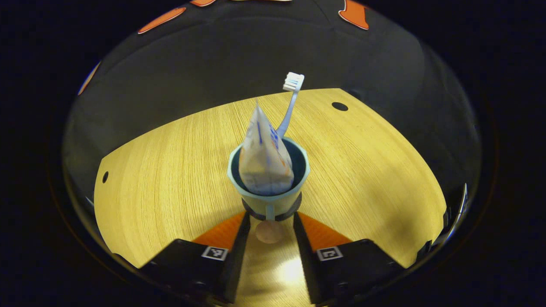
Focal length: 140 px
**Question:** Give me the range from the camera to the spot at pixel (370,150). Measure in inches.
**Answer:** The spot at pixel (370,150) sits about 10 inches away.

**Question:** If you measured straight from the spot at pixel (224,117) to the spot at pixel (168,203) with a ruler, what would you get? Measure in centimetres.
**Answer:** The distance is about 27 centimetres.

